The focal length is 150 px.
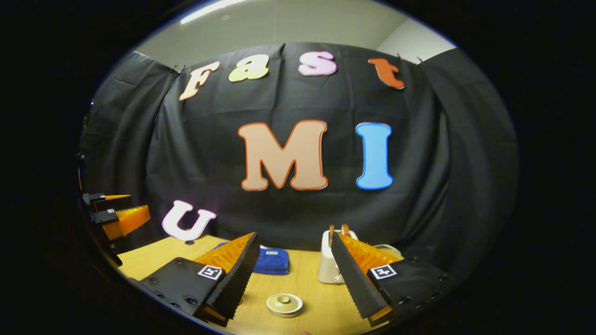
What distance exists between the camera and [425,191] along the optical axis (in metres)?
0.507

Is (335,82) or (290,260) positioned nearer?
(290,260)

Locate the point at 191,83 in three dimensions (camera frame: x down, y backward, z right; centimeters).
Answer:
(-73.6, -69.4, -79.3)

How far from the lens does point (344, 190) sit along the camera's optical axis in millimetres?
610

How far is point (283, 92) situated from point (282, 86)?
5.0cm

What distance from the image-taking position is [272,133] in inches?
24.48

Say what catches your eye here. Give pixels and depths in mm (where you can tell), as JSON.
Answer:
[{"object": "toaster", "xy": [328, 267], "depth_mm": 352}, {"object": "teacup lid", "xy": [284, 304]}, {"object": "blue towel", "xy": [272, 260], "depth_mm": 467}]

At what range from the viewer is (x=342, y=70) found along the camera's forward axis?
0.611 m

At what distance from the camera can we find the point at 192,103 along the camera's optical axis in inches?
26.68

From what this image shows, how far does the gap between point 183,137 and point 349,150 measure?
904 mm

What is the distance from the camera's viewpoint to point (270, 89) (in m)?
0.620

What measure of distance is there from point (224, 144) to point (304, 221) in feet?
1.815

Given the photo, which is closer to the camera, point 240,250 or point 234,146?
point 240,250

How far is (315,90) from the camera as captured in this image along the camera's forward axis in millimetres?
616

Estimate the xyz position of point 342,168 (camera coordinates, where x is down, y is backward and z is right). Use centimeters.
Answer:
(-1.4, -60.7, 18.5)

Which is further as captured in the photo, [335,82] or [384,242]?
[335,82]

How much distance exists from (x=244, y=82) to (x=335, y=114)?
1.699ft

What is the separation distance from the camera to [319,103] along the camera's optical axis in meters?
0.609
